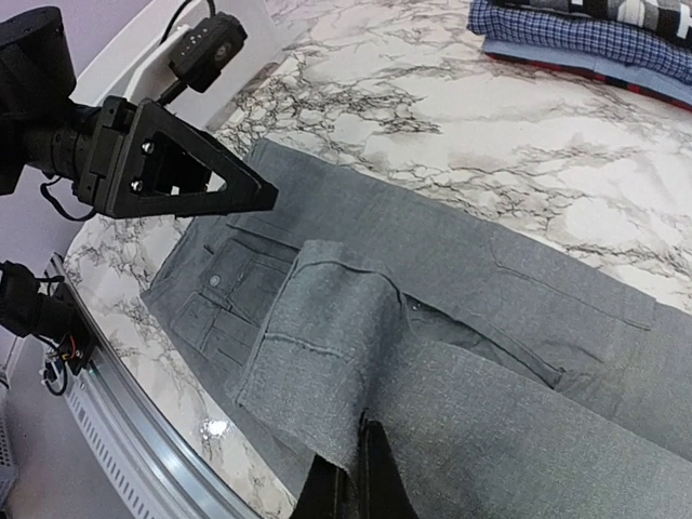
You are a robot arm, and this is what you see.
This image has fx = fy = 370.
Could you estimate how far the surface at column 24, row 260 is from the camera? Roughly is fine. Reply in plain English.

That's 55cm.

Could you estimate how far the surface at column 238, row 422 is from the camera? Roughly is fine. Reply in plain English.

That's 30cm.

Could you estimate how far the surface at column 48, row 223 is from the camera? Roughly is fine. Reply in plain English.

That's 57cm.

Could you estimate how far the surface at column 604, row 403 is from the camera? Roughly is fine. Reply in plain English.

That's 18cm.

Could you estimate how far the surface at column 571, row 98 is from the camera? Roughly is fine. Reply in plain English.

That's 30cm.

Could you estimate how far the surface at column 633, row 329 is from the camera? Roughly is fine. Reply in plain English.

That's 20cm.

distance the surface at column 604, row 403 and the surface at column 599, row 307
Roughly is fine. Reply in plain English.

Around 7cm, point to point.

